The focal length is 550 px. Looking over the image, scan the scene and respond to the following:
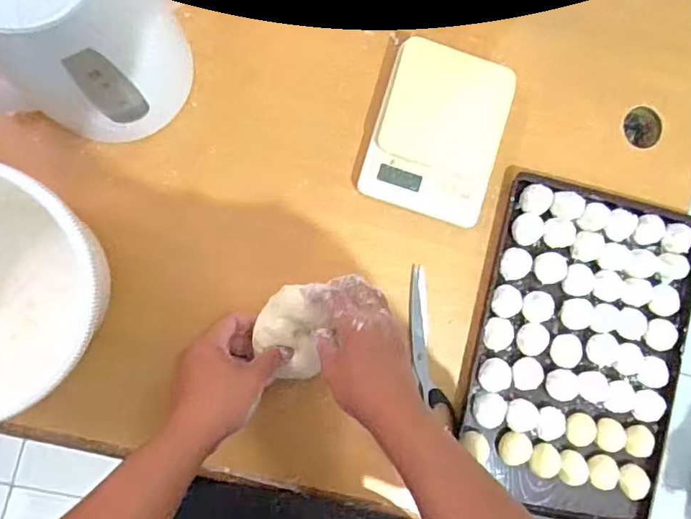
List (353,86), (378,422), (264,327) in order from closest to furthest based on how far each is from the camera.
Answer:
(378,422)
(264,327)
(353,86)

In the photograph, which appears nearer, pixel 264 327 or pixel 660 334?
pixel 264 327

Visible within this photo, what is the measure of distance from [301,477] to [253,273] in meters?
0.22

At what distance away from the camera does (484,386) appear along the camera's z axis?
59.2cm

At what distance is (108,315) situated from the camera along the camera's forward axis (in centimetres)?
56.6

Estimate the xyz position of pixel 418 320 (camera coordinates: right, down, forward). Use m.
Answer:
(0.081, 0.067, 0.599)

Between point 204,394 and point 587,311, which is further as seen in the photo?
point 587,311

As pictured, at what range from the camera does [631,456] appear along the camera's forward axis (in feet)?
2.03

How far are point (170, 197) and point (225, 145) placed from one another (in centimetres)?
7.9

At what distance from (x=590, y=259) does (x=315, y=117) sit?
0.35 m

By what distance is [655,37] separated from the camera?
0.64 metres

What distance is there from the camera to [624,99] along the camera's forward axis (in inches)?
25.29

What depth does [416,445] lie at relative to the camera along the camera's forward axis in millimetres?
434

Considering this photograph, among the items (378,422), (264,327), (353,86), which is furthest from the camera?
(353,86)

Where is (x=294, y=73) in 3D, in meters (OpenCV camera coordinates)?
(-0.055, -0.202, 0.598)

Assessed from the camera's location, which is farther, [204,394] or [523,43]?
[523,43]

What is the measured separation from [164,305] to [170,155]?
0.512ft

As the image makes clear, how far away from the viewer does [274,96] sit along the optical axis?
23.30 inches

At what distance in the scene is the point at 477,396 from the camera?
59.4 centimetres

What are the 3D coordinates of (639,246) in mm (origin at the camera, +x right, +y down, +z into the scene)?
(340, -15, 612)

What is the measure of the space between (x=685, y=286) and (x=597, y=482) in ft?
0.81

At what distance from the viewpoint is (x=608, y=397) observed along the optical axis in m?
0.61

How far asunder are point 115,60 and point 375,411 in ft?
1.12
